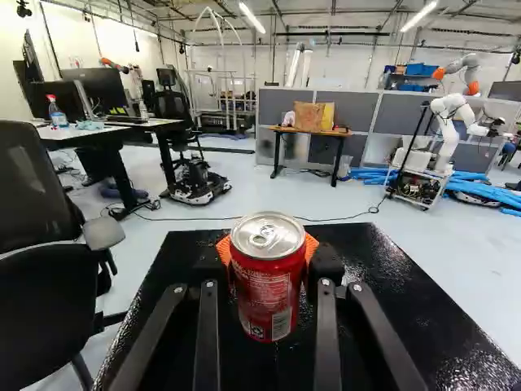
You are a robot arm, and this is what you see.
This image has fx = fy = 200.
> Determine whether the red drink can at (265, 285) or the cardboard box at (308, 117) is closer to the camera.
The red drink can.
